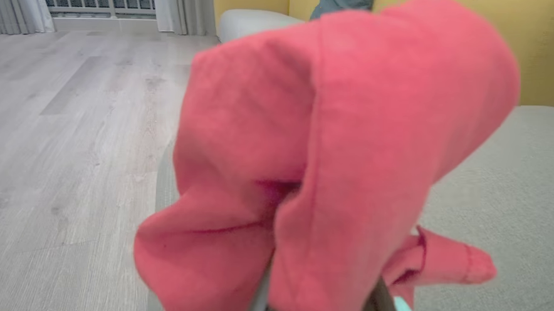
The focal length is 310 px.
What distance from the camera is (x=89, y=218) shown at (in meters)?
0.909

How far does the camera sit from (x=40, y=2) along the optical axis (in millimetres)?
3088

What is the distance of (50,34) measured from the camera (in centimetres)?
307.2

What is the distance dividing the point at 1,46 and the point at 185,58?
1.452 metres

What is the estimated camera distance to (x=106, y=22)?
3357 millimetres

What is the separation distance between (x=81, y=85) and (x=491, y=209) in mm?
2075

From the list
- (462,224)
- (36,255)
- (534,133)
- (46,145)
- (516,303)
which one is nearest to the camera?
(516,303)

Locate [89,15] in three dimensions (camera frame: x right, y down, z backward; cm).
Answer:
(-191.4, -143.7, -342.1)

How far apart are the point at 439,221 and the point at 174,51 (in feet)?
9.008

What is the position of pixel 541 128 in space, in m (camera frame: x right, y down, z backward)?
(0.570, -0.058, -0.600)

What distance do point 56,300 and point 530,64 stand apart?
1.380 metres

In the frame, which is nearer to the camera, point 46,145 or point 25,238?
point 25,238

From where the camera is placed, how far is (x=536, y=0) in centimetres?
83.8

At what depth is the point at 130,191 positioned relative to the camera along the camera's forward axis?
1.019m

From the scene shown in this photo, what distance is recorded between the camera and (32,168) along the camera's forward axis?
1.126 m

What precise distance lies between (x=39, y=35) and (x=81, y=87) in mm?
1741

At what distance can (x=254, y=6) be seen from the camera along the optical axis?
8.977ft

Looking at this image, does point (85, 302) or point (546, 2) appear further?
point (546, 2)

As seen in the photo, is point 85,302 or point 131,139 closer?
point 85,302

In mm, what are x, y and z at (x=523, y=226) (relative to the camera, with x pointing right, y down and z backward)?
(293, 85, -335)

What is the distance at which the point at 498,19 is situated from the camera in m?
0.925

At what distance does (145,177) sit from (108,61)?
1.628 m

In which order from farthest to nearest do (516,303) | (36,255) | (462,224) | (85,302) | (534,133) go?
(36,255)
(85,302)
(534,133)
(462,224)
(516,303)
